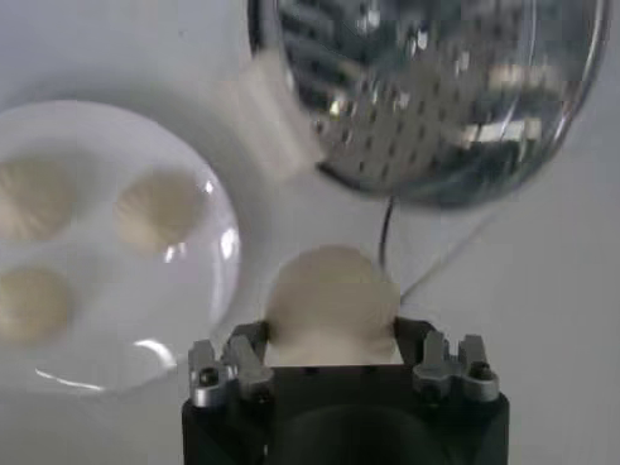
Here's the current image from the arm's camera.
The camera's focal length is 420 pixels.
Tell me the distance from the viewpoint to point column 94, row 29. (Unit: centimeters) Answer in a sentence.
Point column 94, row 29 lies at roughly 42.0 centimetres from the camera.
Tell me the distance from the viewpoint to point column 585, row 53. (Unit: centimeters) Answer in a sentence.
Point column 585, row 53 lies at roughly 35.7 centimetres from the camera.
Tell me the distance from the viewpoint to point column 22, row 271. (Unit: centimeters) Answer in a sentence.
Point column 22, row 271 lies at roughly 44.0 centimetres from the camera.
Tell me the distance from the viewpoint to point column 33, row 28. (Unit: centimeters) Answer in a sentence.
Point column 33, row 28 lies at roughly 40.4 centimetres from the camera.
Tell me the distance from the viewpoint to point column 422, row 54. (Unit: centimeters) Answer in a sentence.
Point column 422, row 54 lies at roughly 37.9 centimetres from the camera.
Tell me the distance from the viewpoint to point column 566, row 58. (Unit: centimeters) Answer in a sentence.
Point column 566, row 58 lies at roughly 37.3 centimetres from the camera.
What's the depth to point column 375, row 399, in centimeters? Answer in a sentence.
The distance from the camera to point column 375, row 399 is 14.8 centimetres.
